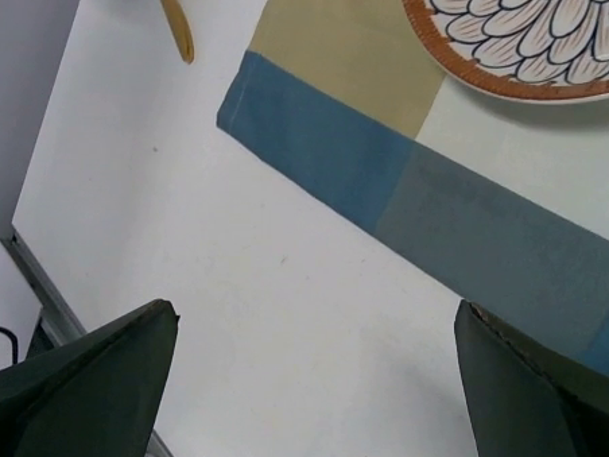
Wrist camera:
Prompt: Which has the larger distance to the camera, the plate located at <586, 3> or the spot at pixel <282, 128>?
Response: Of the pair the plate located at <586, 3> and the spot at pixel <282, 128>, the one farther out is the spot at pixel <282, 128>.

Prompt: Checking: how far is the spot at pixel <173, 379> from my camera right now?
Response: Looking through the camera, the spot at pixel <173, 379> is about 17.9 in away.

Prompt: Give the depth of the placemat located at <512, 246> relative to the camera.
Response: The camera is separated from the placemat located at <512, 246> by 10.7 in.

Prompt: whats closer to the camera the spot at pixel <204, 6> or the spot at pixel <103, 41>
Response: Of the spot at pixel <204, 6> and the spot at pixel <103, 41>, the one in front from the camera's view is the spot at pixel <204, 6>.

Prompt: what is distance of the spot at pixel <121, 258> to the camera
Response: The camera's distance to the spot at pixel <121, 258> comes out to 20.8 in.

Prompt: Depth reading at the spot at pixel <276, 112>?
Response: The camera is separated from the spot at pixel <276, 112> by 15.6 in.

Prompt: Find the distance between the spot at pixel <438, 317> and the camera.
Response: From the lens, the spot at pixel <438, 317> is about 11.7 in away.

